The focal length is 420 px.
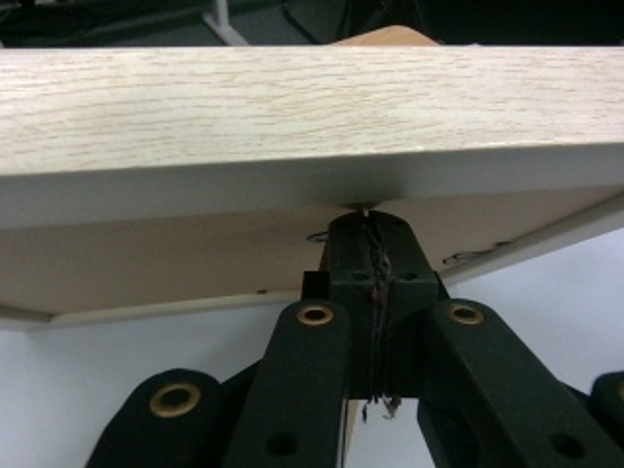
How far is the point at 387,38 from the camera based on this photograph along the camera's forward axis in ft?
1.635

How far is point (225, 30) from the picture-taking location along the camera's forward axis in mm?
1611

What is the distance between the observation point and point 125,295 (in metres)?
0.211

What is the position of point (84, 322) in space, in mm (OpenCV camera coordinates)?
(-124, 48, 234)

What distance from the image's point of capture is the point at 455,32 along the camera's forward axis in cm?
128.1

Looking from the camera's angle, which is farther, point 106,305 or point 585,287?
point 585,287

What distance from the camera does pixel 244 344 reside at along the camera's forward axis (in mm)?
234

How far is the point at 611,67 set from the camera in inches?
3.98

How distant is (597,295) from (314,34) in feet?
5.332

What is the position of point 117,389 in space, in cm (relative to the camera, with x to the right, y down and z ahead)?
(-9.8, 7.8, 21.6)

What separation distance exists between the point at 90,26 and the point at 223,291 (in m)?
1.762

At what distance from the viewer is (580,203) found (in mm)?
159

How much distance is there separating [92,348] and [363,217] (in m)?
0.189

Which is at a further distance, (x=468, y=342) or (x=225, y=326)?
(x=225, y=326)

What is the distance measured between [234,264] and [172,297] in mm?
67

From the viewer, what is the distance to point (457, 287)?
26.3cm

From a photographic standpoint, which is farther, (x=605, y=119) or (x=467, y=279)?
(x=467, y=279)

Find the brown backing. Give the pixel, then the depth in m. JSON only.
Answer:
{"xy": [155, 264], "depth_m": 0.169}
